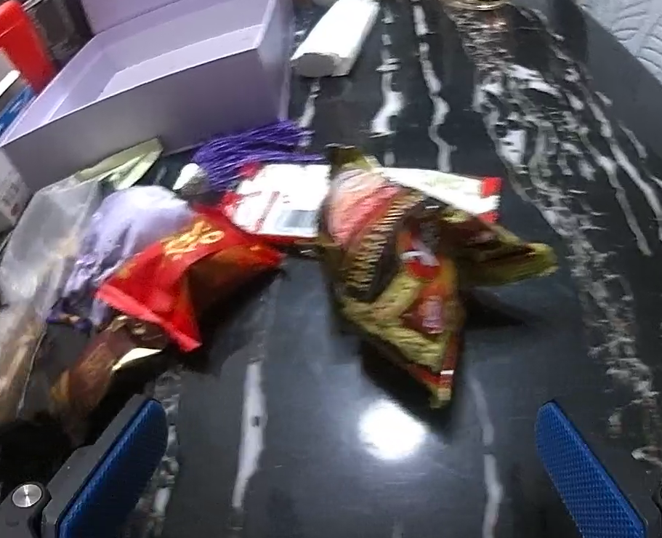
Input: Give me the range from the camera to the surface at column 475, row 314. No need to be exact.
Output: Roughly 17 centimetres.
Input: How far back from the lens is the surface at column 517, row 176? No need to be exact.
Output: Approximately 21 centimetres.
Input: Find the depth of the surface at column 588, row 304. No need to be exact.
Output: The surface at column 588, row 304 sits about 16 centimetres away.
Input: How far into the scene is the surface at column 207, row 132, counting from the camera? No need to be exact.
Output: Around 28 centimetres.
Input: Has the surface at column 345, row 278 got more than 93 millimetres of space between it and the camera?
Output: yes
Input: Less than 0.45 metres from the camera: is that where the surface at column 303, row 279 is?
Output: yes
